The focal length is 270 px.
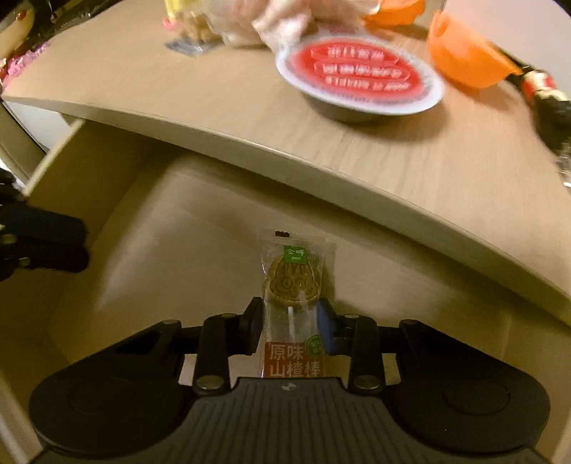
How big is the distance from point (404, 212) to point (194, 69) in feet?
0.352

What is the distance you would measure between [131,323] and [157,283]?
40mm

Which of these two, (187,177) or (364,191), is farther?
(187,177)

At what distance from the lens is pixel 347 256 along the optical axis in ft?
0.608

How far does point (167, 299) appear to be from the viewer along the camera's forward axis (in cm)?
17.8

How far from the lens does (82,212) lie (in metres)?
0.179

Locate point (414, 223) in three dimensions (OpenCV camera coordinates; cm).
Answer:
(3.6, -0.4, 7.3)

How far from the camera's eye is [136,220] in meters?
0.206

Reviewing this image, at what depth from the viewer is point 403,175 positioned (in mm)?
70

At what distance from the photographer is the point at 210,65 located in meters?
0.098

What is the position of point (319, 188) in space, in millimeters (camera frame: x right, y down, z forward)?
(8, -15, 81)

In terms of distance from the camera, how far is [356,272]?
18.1cm

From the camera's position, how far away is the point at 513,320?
6.09 inches

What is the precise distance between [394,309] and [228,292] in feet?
0.379

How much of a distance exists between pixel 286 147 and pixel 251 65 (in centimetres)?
5.3

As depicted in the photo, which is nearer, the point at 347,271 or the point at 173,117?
the point at 173,117

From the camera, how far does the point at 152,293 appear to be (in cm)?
18.0

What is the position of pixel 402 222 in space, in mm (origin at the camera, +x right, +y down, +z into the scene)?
(33, -5, 75)

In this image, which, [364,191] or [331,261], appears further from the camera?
[331,261]

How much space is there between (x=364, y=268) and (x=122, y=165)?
0.229 m

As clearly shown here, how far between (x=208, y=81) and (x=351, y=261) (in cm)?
14.4
